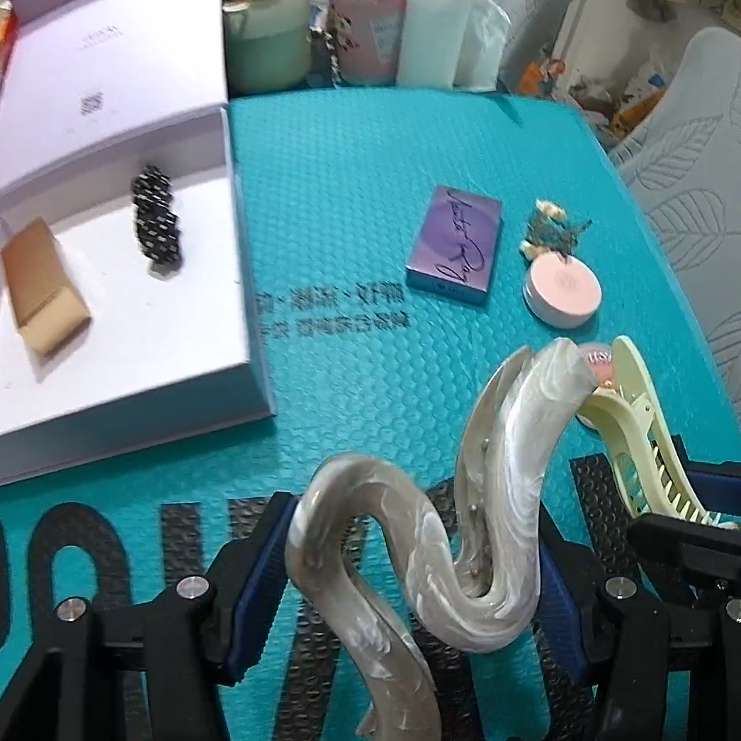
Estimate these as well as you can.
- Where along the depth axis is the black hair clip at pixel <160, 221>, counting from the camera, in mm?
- 239 mm
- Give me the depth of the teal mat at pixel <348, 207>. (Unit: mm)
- 285 mm
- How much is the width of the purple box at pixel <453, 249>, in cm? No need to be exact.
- 5 cm
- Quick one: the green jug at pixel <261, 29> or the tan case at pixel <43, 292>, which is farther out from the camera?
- the green jug
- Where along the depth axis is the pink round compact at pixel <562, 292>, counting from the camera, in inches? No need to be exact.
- 10 in
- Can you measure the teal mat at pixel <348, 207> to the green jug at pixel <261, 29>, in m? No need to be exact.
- 0.22 m
